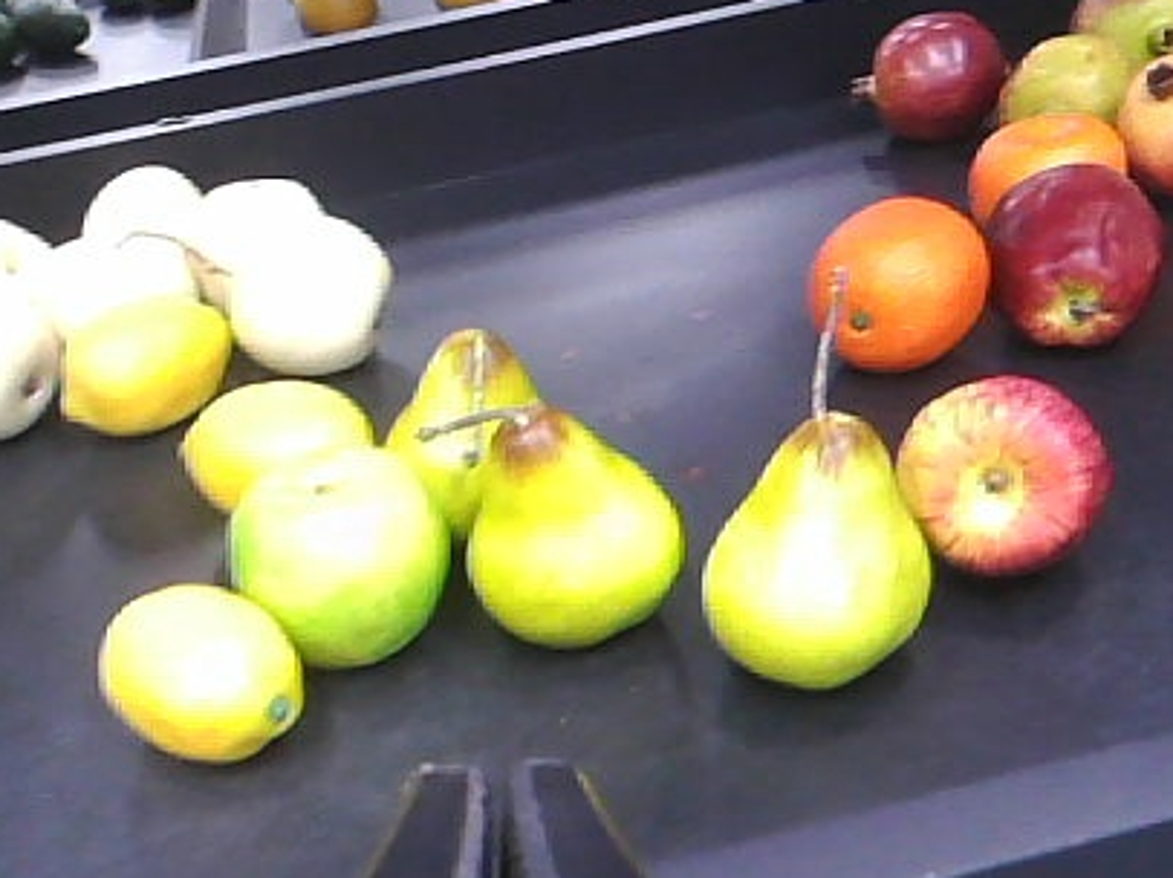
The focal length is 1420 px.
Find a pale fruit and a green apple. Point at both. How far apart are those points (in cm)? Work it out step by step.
Pale fruit: at (197, 668), depth ≈ 47.8 cm
Green apple: at (339, 544), depth ≈ 50.1 cm
Gap across the image ≈ 6.1 cm
Depth gap = 50.1 − 47.8 = 2.3 cm
Distance = √(gap across the image² + depth gap²) = √(6.1² + 2.3²) = 6.5 cm
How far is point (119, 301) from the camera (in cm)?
74.1
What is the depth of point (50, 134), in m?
1.006
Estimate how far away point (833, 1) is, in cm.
96.0
